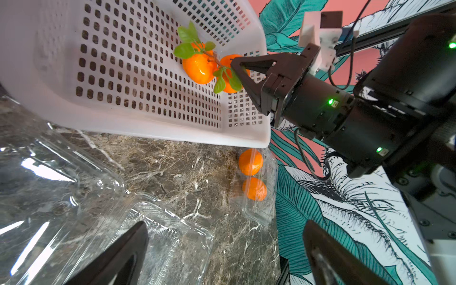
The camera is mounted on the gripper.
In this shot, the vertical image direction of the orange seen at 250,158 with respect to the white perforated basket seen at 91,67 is down.
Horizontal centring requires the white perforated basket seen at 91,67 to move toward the right.
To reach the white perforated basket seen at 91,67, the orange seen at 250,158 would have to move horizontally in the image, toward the left.
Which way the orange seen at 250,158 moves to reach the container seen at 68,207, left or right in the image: left.
